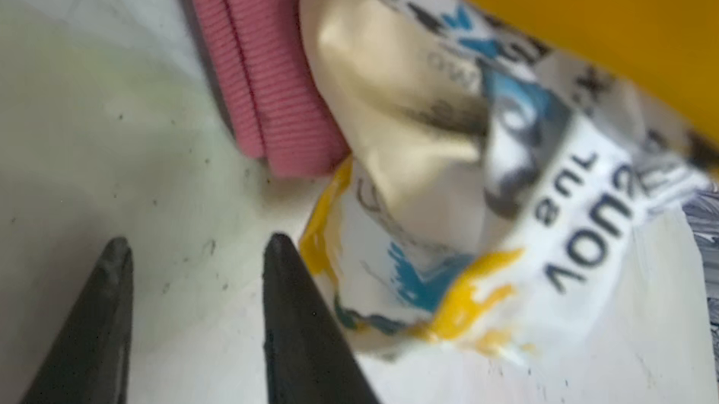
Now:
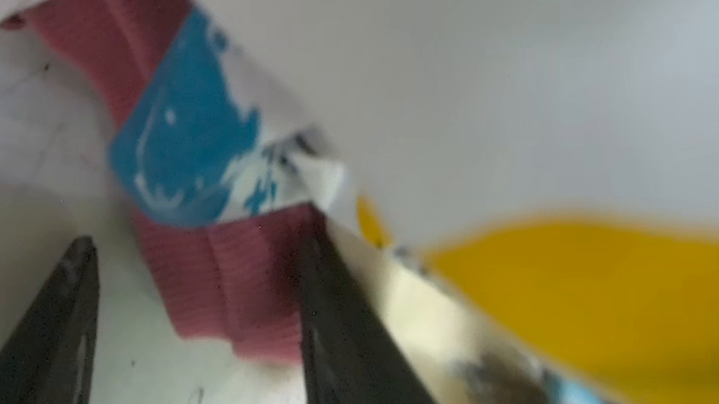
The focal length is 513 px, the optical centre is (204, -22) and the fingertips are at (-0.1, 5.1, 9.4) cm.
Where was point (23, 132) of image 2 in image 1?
out of view
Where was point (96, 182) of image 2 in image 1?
[123, 33]
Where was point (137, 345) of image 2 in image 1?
[159, 182]
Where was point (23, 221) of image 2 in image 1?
[62, 51]
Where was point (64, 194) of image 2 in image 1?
[96, 36]
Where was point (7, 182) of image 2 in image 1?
[48, 13]
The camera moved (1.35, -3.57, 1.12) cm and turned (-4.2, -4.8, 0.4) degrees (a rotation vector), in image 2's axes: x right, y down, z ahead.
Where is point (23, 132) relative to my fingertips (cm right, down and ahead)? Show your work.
In image 1: out of view, so can't triangulate
Depth by eye ≈ 9.6 cm
Right of the camera ≈ -3.4 cm
Down from the camera ≈ 2.7 cm
From the fingertips = (right, down, depth) - fingertips = (-3.4, 2.7, 9.6) - (-0.1, 5.1, 9.4) = (-3.3, -2.4, 0.2) cm
Would closing now pinch that exact spot? no
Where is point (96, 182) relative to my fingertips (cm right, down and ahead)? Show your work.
In image 1: (123, 33)
Lens distortion: small
Corrected for the turn = (123, 33) rotated by (4.2, 4.8, -0.4) degrees = (167, -5)
Disparity in y = -5 - 182 = -187 px
Pixels from centre = -5 - (-22) = 17 px
Depth = (focal length × move down - pixels from centre × move ahead) / disparity = (513 × (-3.57) - 17 × 1.12) / (-187) = (-1831.41 - 19.04) / (-187) = -1850.45 / (-187) = 9.9 cm
Right of the camera ≈ -2.1 cm
Down from the camera ≈ 3.7 cm
From the fingertips = (right, down, depth) - fingertips = (-2.1, 3.7, 9.9) - (-0.1, 5.1, 9.4) = (-2.0, -1.4, 0.5) cm
Would closing now pinch that exact spot? maybe
